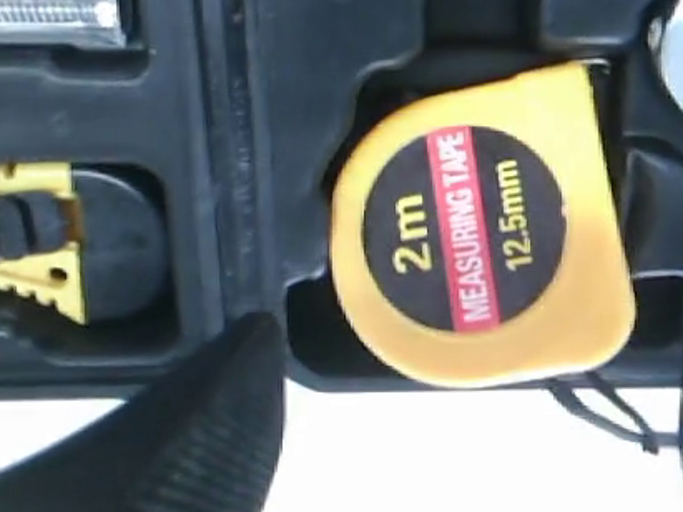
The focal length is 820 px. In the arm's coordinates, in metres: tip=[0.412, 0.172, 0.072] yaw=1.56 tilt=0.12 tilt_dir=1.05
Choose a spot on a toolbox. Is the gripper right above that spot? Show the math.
Toolbox: at (206, 14)
Spot straight below the gripper: (442, 239)
Error right in the picture ≈ -0.042 m
Error up in the picture ≈ 0.045 m
Picture right, in the arm's axes = (cos(yaw), sin(yaw)) = (cos(1.56), sin(1.56)) = (0.011, 1.000)
Picture up, in the arm's axes = (-sin(yaw), cos(yaw)) = (-1.000, 0.011)
Move = error right × picture right + error up × picture up = -0.042 × (0.011, 1.000) + 0.045 × (-1.000, 0.011) = (-0.045, -0.042) m
New position = tip + move = (0.412, 0.172) + (-0.045, -0.042) = (0.367, 0.130) m
Distance to move = √((-0.045)² + (-0.042)²) = 0.062 m
Lined up (within 0.02 m)? 0.062 ≥ 0.02, so no
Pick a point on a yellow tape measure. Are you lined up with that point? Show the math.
Yellow tape measure: at (491, 196)
Spot straight below the gripper: (442, 239)
Error right in the picture ≈ 0.010 m
Error up in the picture ≈ 0.008 m
Picture right, in the arm's axes = (cos(yaw), sin(yaw)) = (cos(1.56), sin(1.56)) = (0.011, 1.000)
Picture up, in the arm's axes = (-sin(yaw), cos(yaw)) = (-1.000, 0.011)
Move = error right × picture right + error up × picture up = 0.010 × (0.011, 1.000) + 0.008 × (-1.000, 0.011) = (-0.008, 0.010) m
New position = tip + move = (0.412, 0.172) + (-0.008, 0.010) = (0.404, 0.182) m
Distance to move = √((-0.008)² + 0.010²) = 0.013 m
Lined up (within 0.02 m)? 0.013 < 0.02, so yes
